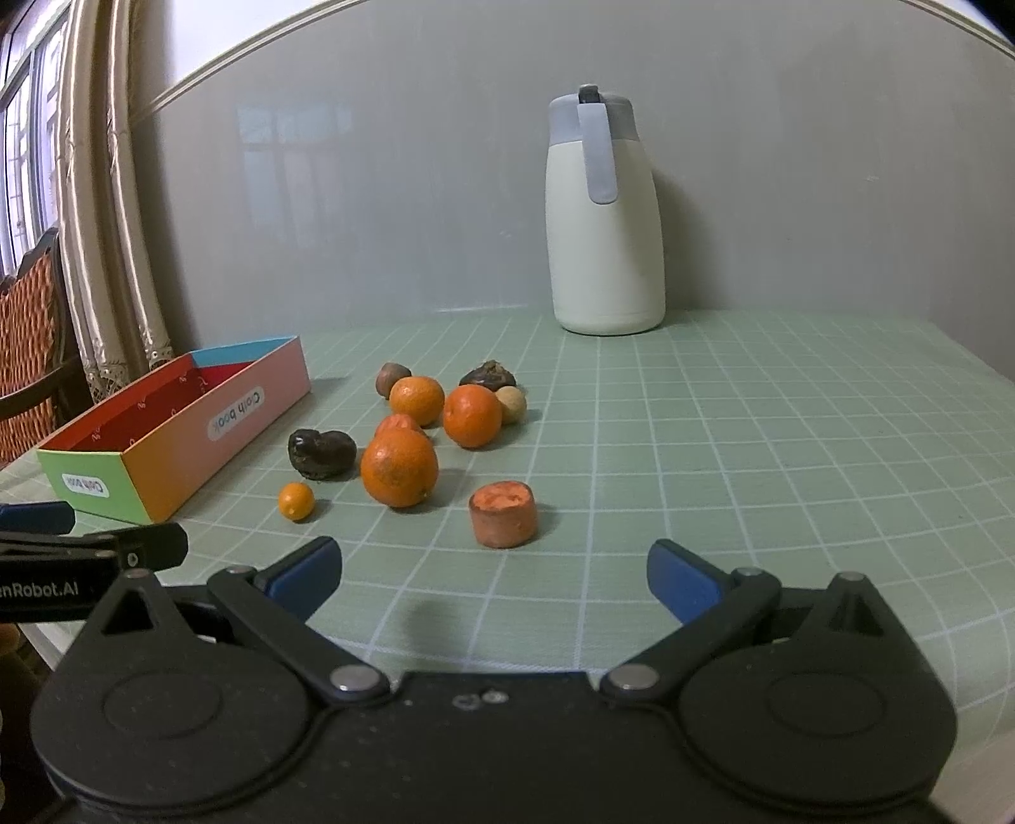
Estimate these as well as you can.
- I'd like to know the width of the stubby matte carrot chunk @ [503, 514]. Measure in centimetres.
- 2.9 centimetres
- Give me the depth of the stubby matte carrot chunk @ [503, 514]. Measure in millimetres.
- 201 millimetres
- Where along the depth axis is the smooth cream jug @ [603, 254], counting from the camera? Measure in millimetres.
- 440 millimetres
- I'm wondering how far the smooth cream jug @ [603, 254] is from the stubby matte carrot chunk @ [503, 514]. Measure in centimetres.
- 33.6 centimetres
